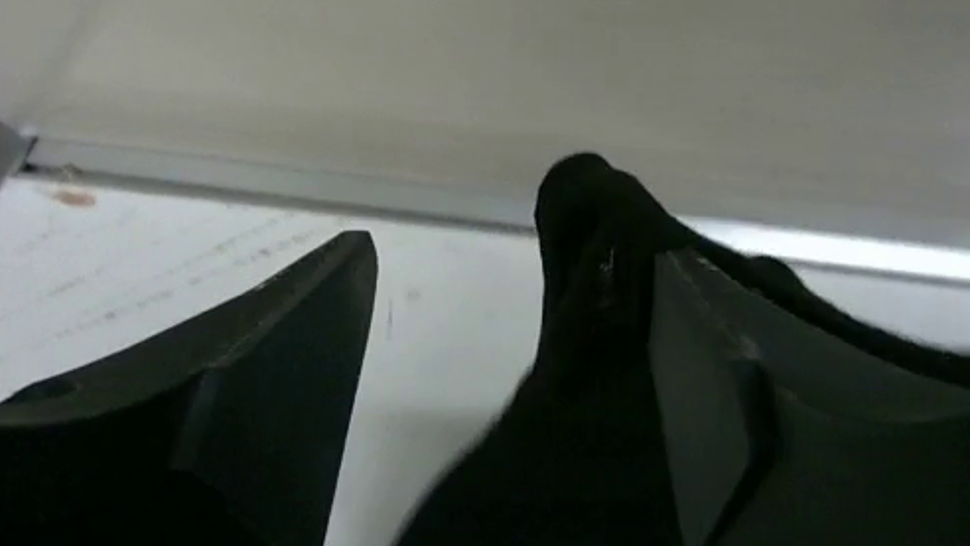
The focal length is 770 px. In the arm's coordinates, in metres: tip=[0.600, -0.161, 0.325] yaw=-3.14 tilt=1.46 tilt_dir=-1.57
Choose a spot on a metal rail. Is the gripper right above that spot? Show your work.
Metal rail: pixel (937, 257)
Where the gripper would land: (525, 510)
Error right in the image ~ 0.249 m
Error up in the image ~ 0.139 m
Image right, in the arm's axes = (cos(yaw), sin(yaw)) = (cos(-3.14), sin(-3.14)) = (-1.000, -0.002)
Image up, in the arm's axes = (-sin(yaw), cos(yaw)) = (0.002, -1.000)
Move = error right * image right + error up * image up = 0.249 * (-1.000, -0.002) + 0.139 * (0.002, -1.000) = (-0.249, -0.139) m
New position = tip + move = (0.600, -0.161) + (-0.249, -0.139) = (0.351, -0.300) m
Length of the move = sqrt((-0.249)**2 + (-0.139)**2) = 0.285 m
Lined up (within 0.02 m)? 0.285 >= 0.02, so no
